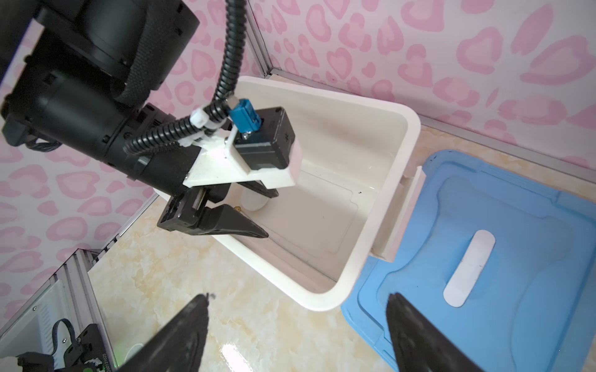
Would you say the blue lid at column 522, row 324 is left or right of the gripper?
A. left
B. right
B
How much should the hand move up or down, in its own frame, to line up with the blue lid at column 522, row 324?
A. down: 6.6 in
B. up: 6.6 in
A
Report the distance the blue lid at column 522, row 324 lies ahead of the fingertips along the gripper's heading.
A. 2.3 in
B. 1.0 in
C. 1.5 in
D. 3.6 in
D
